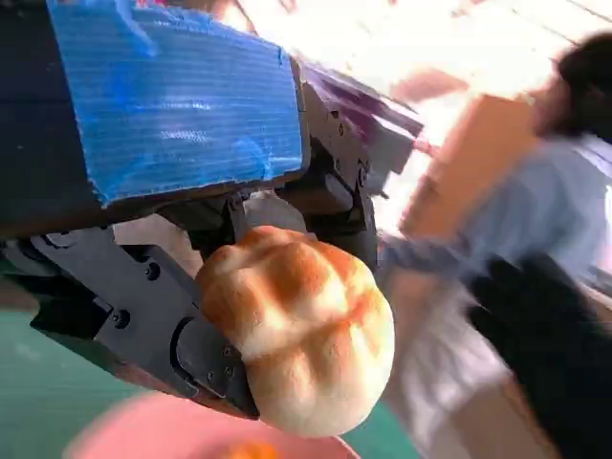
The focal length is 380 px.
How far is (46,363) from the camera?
0.338 metres

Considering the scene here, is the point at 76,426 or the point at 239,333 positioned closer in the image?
the point at 239,333

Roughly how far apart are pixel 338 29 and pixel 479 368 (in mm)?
3384

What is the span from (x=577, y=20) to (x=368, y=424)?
12.367ft

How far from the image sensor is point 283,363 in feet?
0.348

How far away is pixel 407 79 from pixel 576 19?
135.2 centimetres

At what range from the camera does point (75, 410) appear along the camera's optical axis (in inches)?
12.10

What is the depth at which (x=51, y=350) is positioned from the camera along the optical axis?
35.3 centimetres

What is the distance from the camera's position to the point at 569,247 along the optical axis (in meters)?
0.700

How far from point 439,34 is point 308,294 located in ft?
13.281

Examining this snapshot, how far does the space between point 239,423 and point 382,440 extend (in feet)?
0.799

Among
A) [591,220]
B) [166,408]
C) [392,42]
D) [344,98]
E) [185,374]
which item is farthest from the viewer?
[392,42]

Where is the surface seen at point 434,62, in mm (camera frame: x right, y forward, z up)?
(1249, 3582, 1628)

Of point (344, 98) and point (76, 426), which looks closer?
point (76, 426)

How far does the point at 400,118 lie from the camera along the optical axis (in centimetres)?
124.8

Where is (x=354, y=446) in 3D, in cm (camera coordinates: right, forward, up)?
(5.5, 41.0, -23.6)

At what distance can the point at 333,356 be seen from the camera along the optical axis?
0.107 meters

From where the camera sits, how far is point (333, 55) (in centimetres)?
351.1

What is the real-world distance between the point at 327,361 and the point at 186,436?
197mm

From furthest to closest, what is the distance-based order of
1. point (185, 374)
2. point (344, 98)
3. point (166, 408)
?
point (344, 98) → point (166, 408) → point (185, 374)

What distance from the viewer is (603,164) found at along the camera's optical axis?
2.254ft

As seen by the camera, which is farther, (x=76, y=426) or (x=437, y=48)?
(x=437, y=48)

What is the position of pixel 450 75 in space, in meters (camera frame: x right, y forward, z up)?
(1.424, 3.629, 1.528)
